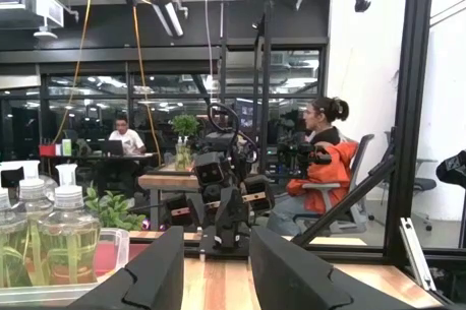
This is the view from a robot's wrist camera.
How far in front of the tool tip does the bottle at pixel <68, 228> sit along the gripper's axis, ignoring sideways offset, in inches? 6.9 inches.
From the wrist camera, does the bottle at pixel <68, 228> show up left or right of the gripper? It's left for the bottle at pixel <68, 228>.
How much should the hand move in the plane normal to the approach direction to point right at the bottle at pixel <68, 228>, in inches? Move 4.8 inches left and 3.3 inches down.
